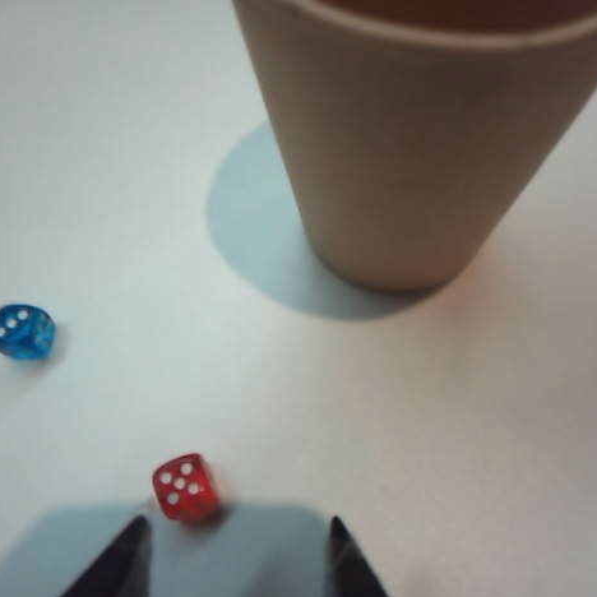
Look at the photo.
Query: Pretend the robot grabs the red die near (184, 485) and brings it to the blue die near (22, 331). Does the gripper carry it left or right in the frame?
Result: left
Query: In terms of width, is the red die near (184, 485) smaller than 30 mm? Answer yes or no.
Result: yes
Query: To reach the blue die near (22, 331) in this image, which way should the red die near (184, 485) go vertically?
Result: up
